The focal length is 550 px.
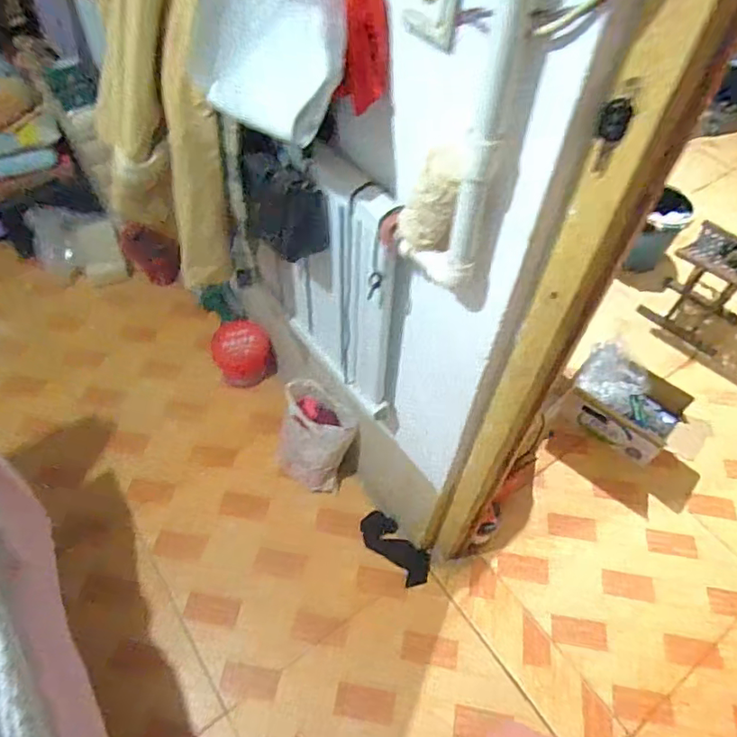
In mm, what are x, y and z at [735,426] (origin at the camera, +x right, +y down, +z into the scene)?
(1358, 215, 2026)

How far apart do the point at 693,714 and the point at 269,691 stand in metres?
1.089

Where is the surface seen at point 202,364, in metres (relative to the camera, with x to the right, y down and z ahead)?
(-0.574, -0.014, 1.893)

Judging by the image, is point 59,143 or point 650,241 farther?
point 650,241

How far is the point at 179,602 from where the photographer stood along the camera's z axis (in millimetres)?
1505

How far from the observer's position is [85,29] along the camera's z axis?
1.503 m

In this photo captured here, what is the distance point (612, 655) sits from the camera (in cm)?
146.9

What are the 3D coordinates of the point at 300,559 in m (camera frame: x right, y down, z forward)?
(-0.200, 0.560, 1.610)

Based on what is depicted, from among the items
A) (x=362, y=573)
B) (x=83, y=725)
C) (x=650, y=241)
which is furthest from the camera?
(x=650, y=241)

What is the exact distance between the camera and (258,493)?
66.72 inches

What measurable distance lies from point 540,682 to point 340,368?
0.996 m

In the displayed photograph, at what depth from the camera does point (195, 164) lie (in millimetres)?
937

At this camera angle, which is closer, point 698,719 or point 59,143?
point 698,719

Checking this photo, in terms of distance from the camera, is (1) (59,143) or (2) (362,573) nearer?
(2) (362,573)

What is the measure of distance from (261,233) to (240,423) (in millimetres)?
913

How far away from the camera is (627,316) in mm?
2354

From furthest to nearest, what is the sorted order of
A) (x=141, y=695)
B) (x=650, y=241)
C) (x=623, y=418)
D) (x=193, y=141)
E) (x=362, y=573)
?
(x=650, y=241) → (x=623, y=418) → (x=362, y=573) → (x=141, y=695) → (x=193, y=141)

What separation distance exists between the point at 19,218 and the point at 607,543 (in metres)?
2.247

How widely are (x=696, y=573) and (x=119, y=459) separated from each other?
1.816m

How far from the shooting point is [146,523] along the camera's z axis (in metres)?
1.588

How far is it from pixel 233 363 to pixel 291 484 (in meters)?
0.467

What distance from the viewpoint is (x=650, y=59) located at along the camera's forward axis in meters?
0.497

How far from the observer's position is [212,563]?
1.569 metres
